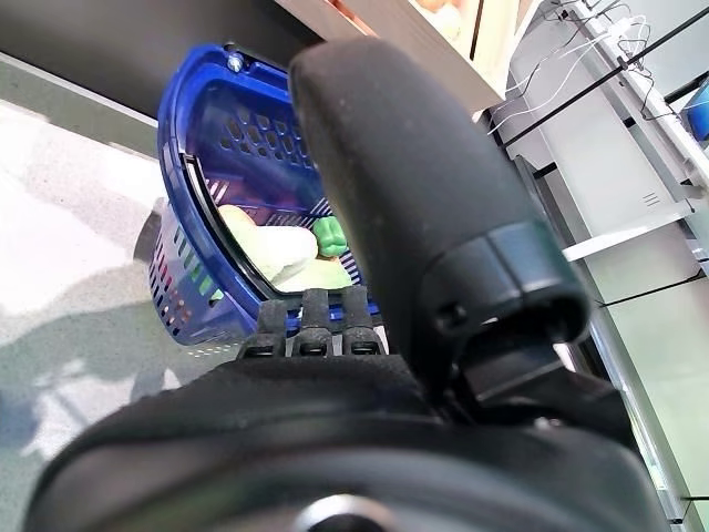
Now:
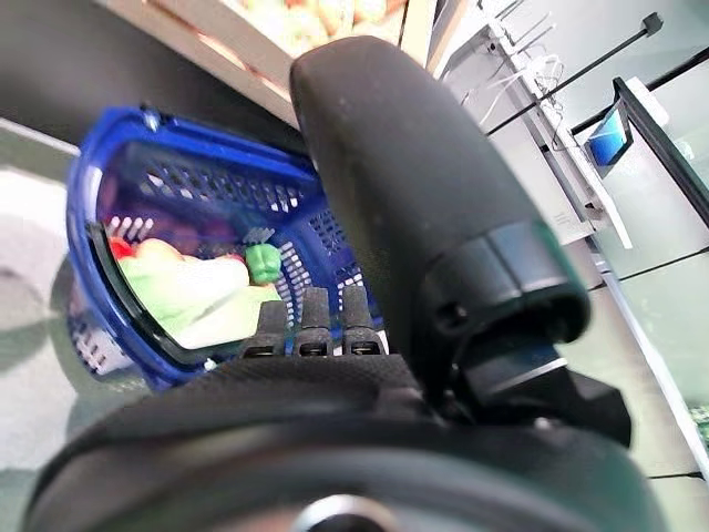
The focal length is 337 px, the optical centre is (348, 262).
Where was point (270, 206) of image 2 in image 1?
hidden
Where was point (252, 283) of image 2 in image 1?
[319, 255]
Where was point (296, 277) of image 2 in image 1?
hidden
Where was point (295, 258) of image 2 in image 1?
hidden
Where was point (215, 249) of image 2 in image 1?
[284, 220]
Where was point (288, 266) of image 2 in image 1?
hidden
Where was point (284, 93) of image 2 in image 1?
[368, 32]
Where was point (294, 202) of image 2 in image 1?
hidden
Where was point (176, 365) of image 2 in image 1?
hidden
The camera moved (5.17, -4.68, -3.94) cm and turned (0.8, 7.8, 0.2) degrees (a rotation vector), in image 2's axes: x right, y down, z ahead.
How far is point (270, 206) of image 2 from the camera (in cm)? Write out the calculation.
Same point in image 1: hidden, so can't triangulate
Depth ≈ 64.0 cm
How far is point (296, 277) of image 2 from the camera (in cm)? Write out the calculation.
Same point in image 1: hidden, so can't triangulate
Depth ≈ 75.3 cm
